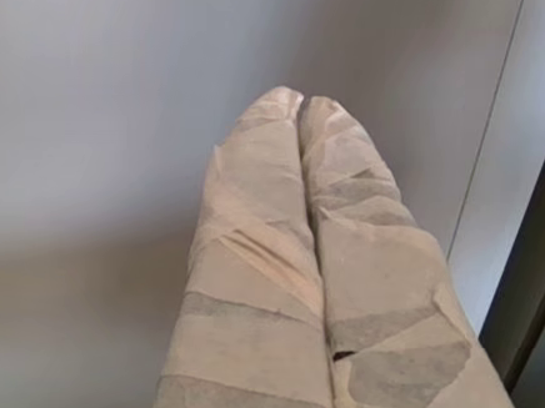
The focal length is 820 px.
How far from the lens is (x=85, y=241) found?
1.808 ft

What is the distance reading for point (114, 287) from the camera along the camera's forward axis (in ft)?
1.97

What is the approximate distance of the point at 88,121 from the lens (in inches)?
18.73

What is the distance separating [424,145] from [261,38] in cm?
18.5

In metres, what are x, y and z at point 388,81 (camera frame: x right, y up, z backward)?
(0.075, 0.082, -0.545)

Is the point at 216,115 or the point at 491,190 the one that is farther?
the point at 491,190

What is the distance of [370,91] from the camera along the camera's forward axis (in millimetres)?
545

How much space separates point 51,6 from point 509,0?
293 millimetres

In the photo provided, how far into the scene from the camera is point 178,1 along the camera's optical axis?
438mm

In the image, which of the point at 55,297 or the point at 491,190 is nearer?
the point at 55,297

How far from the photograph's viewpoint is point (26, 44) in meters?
0.42

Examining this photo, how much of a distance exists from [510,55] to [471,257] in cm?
24.0

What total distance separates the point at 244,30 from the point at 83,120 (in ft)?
0.35

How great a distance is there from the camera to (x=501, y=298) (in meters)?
0.87

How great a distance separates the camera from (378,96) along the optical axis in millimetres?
552

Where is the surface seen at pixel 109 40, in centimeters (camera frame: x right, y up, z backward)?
(-9.0, 9.0, -43.9)

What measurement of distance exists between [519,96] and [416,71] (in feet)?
0.34

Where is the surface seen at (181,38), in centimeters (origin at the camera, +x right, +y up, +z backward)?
(-5.2, 9.4, -45.6)

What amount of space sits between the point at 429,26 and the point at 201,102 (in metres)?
0.15

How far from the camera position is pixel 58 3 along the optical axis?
16.19 inches
